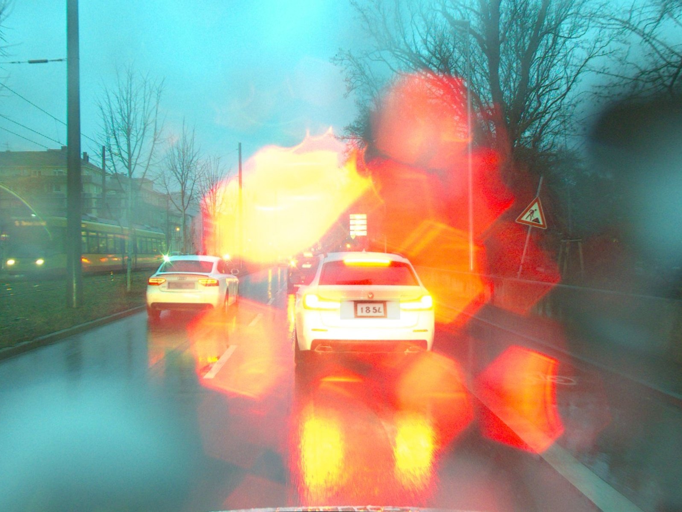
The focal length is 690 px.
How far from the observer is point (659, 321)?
961cm

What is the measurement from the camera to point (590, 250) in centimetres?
2082

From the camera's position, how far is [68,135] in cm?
1645

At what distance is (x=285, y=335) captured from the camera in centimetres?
808

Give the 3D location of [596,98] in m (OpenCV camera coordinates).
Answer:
(5.28, -3.10, 14.36)

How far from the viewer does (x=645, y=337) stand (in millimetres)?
10006

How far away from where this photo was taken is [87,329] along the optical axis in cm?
1274

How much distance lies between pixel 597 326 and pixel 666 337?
224 cm

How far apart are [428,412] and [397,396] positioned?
0.40 meters

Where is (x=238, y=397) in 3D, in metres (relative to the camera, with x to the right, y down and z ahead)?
(-1.11, 1.45, 7.38)

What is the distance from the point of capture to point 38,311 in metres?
16.0

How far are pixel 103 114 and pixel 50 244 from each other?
14.8m

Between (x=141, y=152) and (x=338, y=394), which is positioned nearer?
(x=338, y=394)

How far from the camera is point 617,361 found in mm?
9442

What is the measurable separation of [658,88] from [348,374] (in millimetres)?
10224

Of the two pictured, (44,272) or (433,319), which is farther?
(44,272)

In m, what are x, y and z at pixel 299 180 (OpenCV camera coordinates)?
(-4.50, -7.65, 73.41)

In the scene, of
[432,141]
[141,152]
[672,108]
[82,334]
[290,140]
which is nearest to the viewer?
[82,334]

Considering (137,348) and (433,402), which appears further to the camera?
(137,348)

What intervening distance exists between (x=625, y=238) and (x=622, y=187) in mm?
1371

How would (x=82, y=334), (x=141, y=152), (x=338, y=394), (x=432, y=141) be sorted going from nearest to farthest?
1. (x=338, y=394)
2. (x=82, y=334)
3. (x=141, y=152)
4. (x=432, y=141)

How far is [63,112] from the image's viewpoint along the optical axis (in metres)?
16.4

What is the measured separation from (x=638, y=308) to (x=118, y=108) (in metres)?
16.8
